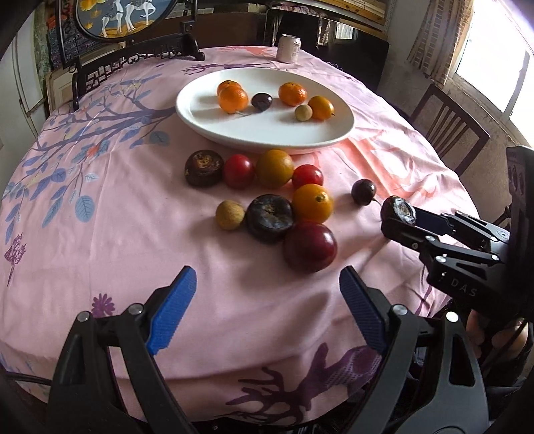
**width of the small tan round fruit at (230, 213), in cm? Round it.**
around 2 centimetres

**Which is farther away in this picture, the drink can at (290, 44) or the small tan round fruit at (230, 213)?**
the drink can

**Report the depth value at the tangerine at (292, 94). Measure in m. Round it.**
around 0.27 metres

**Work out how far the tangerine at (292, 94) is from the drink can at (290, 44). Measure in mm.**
around 338 millimetres

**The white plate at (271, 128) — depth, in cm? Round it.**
around 25 centimetres

